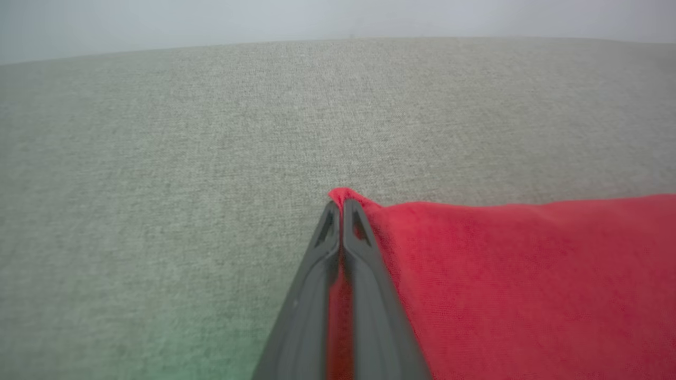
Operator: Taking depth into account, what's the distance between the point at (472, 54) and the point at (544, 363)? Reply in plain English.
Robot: The estimated distance from the point at (544, 363) to the point at (472, 54) is 192 millimeters.
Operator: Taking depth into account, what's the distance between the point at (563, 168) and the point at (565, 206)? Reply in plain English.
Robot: The estimated distance from the point at (565, 206) to the point at (563, 168) is 27 millimeters.
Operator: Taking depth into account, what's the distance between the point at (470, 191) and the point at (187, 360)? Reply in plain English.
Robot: The estimated distance from the point at (187, 360) to the point at (470, 191) is 120 millimeters.
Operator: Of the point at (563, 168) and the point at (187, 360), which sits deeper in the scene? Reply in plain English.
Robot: Between the point at (563, 168) and the point at (187, 360), the more distant from the lens is the point at (563, 168).
